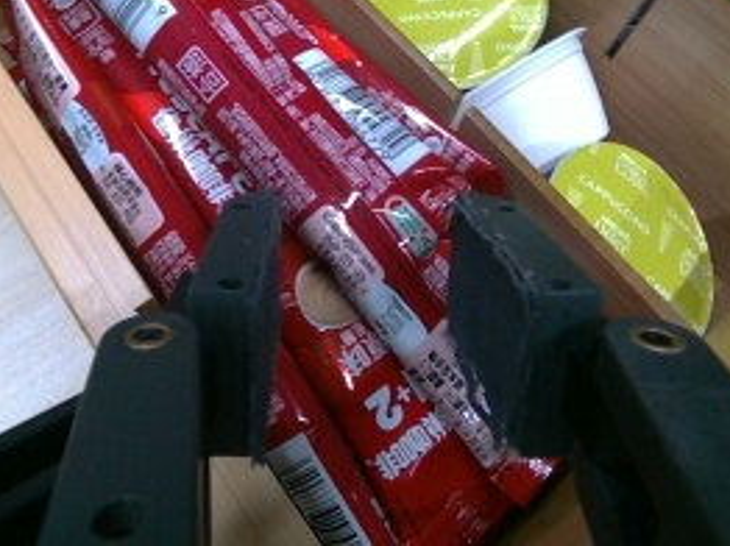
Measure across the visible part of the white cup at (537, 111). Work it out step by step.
True span ≈ 2.5 cm
Edges: (512, 67), (562, 154)
Span in the image = sqrt((562 - 512)^2 + (154 - 67)^2) = 100 px
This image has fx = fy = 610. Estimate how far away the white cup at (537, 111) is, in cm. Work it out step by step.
Distance = focal length * true span / span in the image = 610 * 2.5 / 100 = 15.2 cm
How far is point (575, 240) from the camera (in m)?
0.112
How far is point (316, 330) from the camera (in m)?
0.109
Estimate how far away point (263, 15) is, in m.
0.132
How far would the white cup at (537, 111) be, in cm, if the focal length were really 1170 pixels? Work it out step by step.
Distance = focal length * true span / span in the image = 1170 * 2.5 / 100 = 29.2 cm
